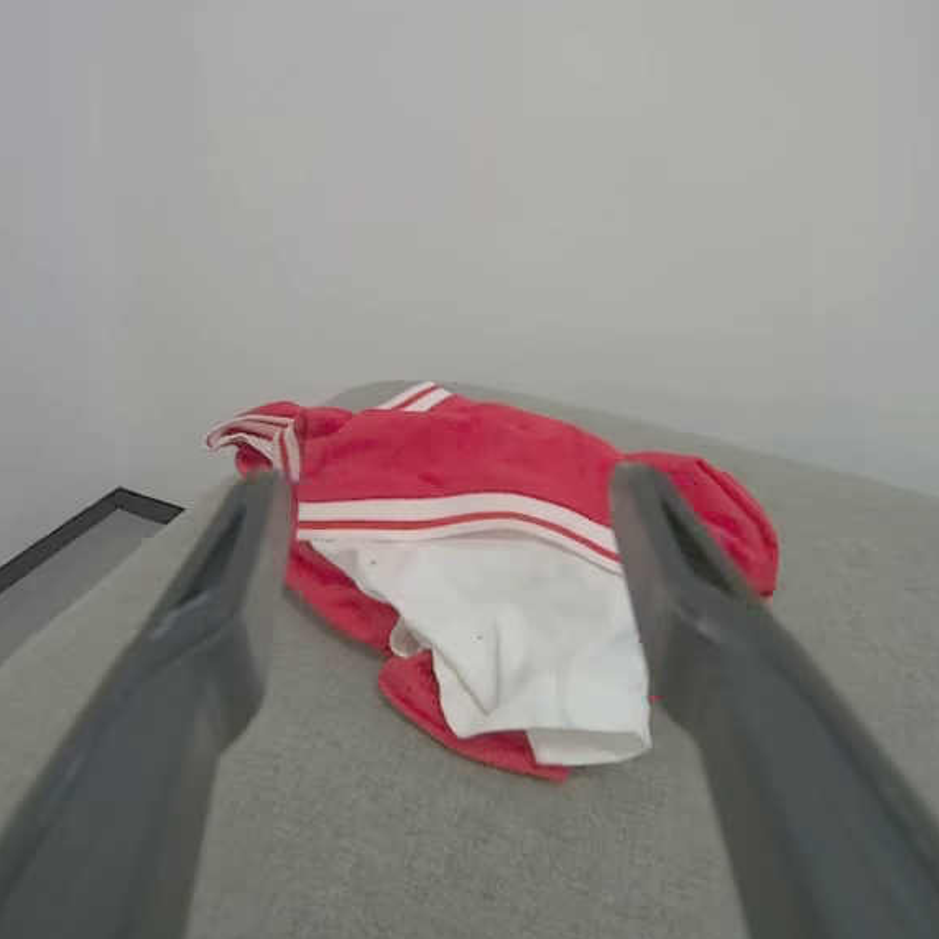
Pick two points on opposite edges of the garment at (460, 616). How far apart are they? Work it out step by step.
Physical size ≈ 12.2 cm
Edges: (429, 730), (519, 410)
Size in the image = √((519 - 429)² + (730 - 410)²) = 332 px
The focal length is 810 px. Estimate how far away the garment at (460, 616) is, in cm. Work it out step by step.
Distance from the camera = focal length × physical size / size in the image = 810 × 12.2 / 332 = 29.8 cm
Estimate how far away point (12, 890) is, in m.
0.054
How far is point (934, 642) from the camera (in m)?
0.328
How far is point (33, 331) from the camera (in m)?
0.784
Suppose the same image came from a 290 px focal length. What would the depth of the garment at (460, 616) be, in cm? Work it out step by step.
Distance from the camera = focal length × physical size / size in the image = 290 × 12.2 / 332 = 10.7 cm
